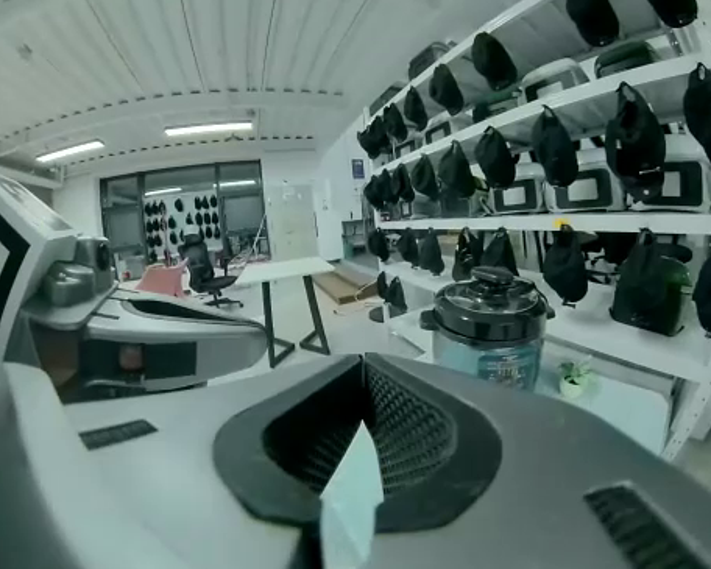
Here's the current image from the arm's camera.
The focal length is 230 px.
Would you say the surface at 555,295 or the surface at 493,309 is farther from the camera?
the surface at 555,295
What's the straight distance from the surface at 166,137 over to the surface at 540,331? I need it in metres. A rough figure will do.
5.2 m
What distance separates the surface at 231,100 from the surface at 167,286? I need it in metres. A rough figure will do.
2.3 m
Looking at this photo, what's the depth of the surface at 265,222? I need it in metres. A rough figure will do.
4.4 m
